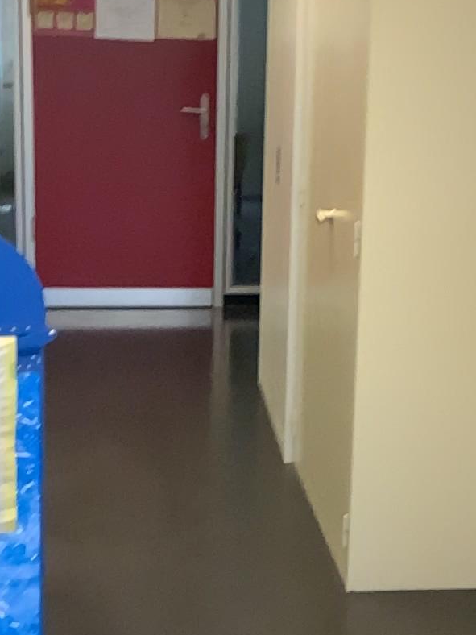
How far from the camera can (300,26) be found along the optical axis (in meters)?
4.30

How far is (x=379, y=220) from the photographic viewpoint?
3.22 m

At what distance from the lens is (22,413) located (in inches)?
105

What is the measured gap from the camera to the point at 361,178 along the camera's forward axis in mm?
3199

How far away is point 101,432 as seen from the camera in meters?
4.71

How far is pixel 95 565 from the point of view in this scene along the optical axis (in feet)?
11.8

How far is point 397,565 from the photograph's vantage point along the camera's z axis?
11.3 feet

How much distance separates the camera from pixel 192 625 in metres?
3.23

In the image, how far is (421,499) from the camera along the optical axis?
3416 mm
